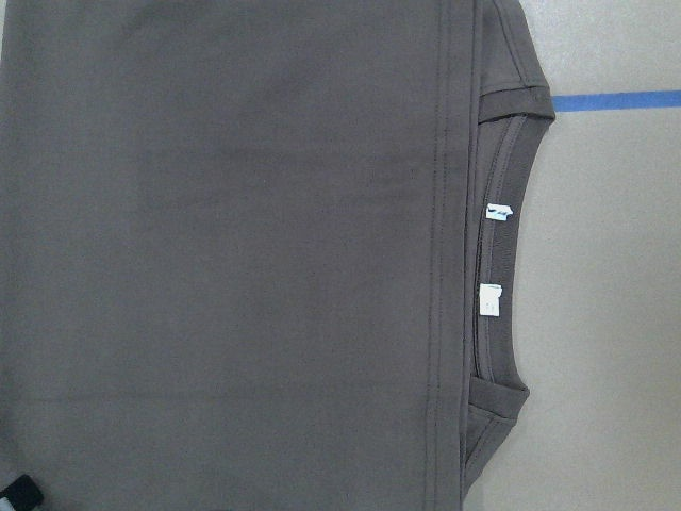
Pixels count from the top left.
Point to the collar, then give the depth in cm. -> (496, 257), 30.2 cm
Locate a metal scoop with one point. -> There isn't a metal scoop in this view.
